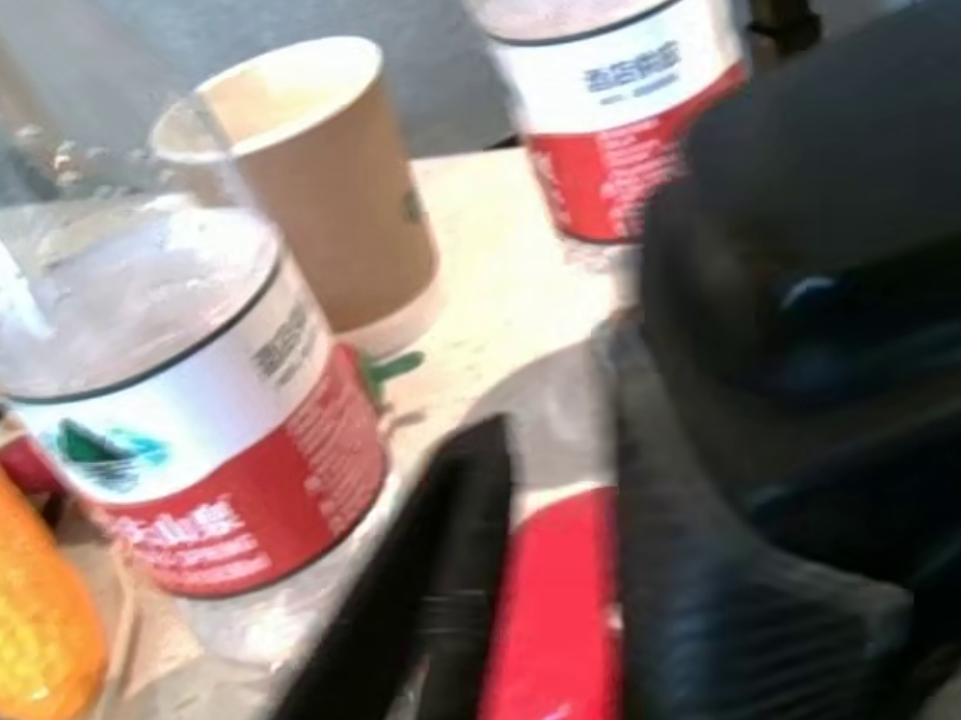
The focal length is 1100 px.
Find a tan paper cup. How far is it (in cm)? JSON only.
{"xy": [355, 236], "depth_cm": 37.0}
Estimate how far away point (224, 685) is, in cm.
31.8
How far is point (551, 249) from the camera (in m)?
0.43
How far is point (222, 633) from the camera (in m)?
0.26
